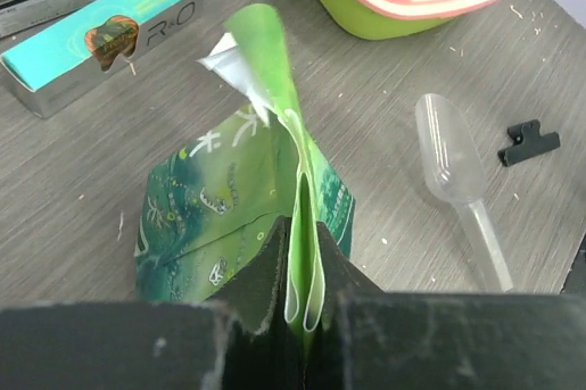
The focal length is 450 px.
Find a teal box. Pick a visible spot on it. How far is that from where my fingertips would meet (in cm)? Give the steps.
Where the fingertips would meet: at (301, 228), depth ≈ 14.9 cm
Teal box: at (66, 58), depth ≈ 35.2 cm
Ahead = object depth - fingertip depth = 35.2 - 14.9 = 20.3 cm
Right of the fingertips ≈ -19.2 cm
Down from the fingertips ≈ -11.0 cm
Straight-line distance = sqrt(ahead^2 + right^2 + down^2) = sqrt(20.3^2 + (-19.2)^2 + (-11.0)^2) = 30.0 cm
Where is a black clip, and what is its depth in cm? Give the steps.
Location: (529, 143)
Edge pixels: (520, 124), (533, 157)
Size in the image = sqrt((533 - 520)^2 + (157 - 124)^2) = 35 px
True size ≈ 4.3 cm
Depth = focal length * true size / size in the image = 450 * 4.3 / 35 = 55.3 cm
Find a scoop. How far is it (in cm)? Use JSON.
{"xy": [451, 160], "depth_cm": 49.9}
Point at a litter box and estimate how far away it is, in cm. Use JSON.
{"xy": [405, 0], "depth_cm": 44.2}
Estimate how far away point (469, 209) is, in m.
0.481
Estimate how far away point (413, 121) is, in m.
0.506
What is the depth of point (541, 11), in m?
0.664
